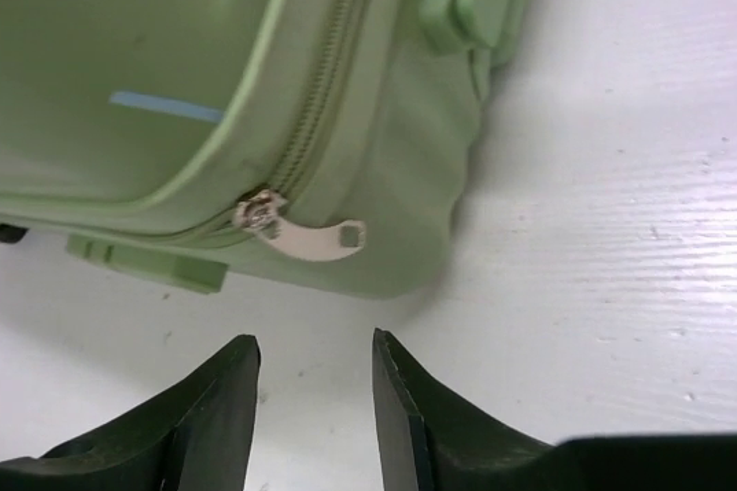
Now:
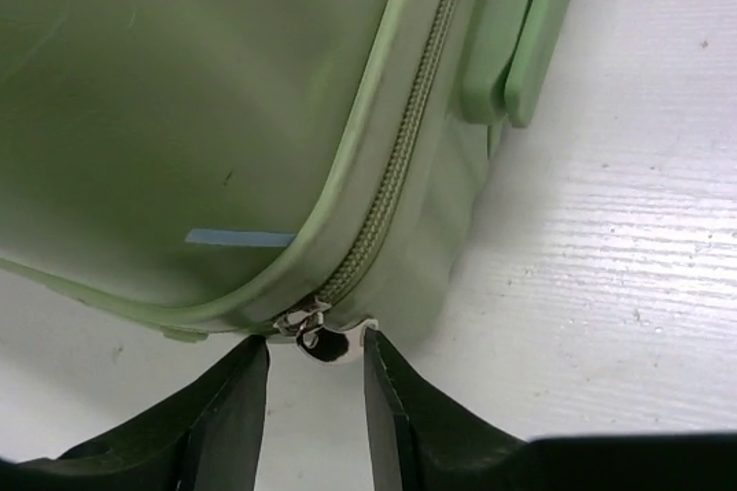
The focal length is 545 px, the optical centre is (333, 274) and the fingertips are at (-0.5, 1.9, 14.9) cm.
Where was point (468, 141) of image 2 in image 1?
[442, 75]
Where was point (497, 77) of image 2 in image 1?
out of view
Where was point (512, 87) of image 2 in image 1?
[464, 4]
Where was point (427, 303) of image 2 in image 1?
[427, 235]
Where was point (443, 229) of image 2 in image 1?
[431, 156]
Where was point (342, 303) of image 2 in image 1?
[300, 199]
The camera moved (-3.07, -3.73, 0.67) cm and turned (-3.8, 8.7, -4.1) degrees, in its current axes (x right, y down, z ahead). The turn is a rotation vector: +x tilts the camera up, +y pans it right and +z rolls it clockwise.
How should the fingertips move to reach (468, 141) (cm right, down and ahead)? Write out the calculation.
Same point in image 1: (442, 75)
Lens distortion: small
Without the rotation = (442, 75) rotated by (3.8, -8.7, 4.1) degrees = (375, 43)
Parallax in y = 43 - 141 = -98 px
Pixels from centre = 43 - 274 = -231 px
Depth = (focal length · move down - pixels from centre · move ahead) / parallax = (545 · (-3.73) - (-231) · 0.67) / (-98) = (-2032.85 - (-154.77)) / (-98) = -1878.08 / (-98) = 19.2 cm
Right of the camera = (x - centre x) · depth / focal length = (468 - 333) · 19.2 / 545 = 4.8 cm
Down from the camera = (y - centre y) · depth / focal length = (141 - 274) · 19.2 / 545 = -4.7 cm
From the fingertips = (right, down, depth) - fingertips = (4.8, -4.7, 19.2) - (-0.5, 1.9, 14.9) = (5.3, -6.6, 4.3) cm
Is that point where the fingertips would close? no
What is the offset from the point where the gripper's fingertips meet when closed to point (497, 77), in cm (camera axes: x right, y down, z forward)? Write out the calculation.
Same point in image 1: out of view, so can't triangulate
Depth by eye ≈ 16.0 cm
Right of the camera = (x - centre x) · depth / focal length = (497 - 333) · 16.0 / 545 = 4.8 cm
Down from the camera = (y - centre y) · depth / focal length = (77 - 274) · 16.0 / 545 = -5.8 cm
From the fingertips = (right, down, depth) - fingertips = (4.8, -5.8, 16.0) - (-0.5, 1.9, 14.9) = (5.3, -7.7, 1.1) cm
Is that point where the fingertips would close? no
